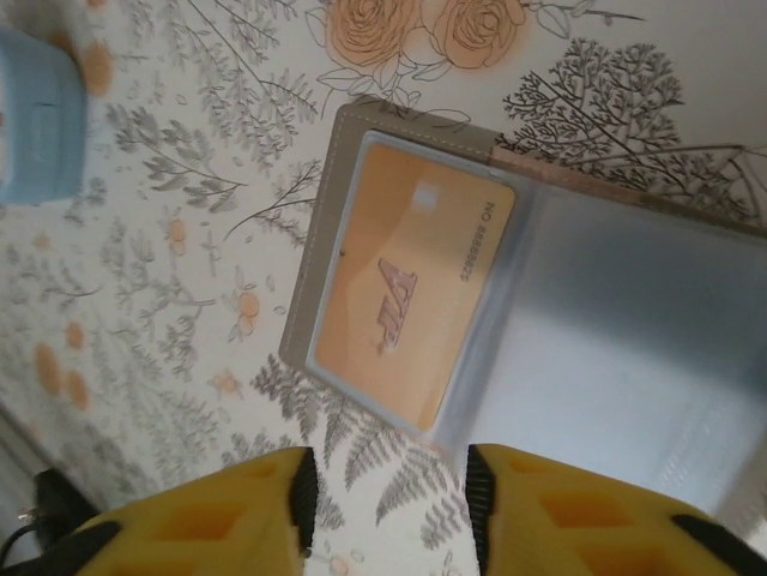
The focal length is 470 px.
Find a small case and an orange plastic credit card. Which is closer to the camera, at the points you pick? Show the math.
Small case: pixel (36, 114), depth ≈ 23.7 cm
Orange plastic credit card: pixel (414, 325), depth ≈ 15.7 cm
Depths: 15.7 < 23.7
Closer to the camera: orange plastic credit card
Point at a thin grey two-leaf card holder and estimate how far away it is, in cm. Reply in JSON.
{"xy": [647, 361], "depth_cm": 12.0}
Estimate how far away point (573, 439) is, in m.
0.133
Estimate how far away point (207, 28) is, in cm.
20.1
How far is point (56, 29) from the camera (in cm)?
26.4
